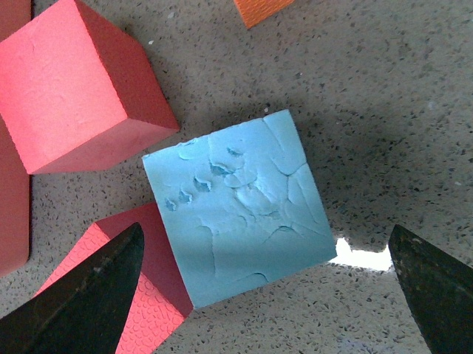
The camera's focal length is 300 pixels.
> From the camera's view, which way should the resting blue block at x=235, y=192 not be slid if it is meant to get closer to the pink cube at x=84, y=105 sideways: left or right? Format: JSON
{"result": "right"}
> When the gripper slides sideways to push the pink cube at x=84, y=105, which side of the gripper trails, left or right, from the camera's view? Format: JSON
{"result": "right"}
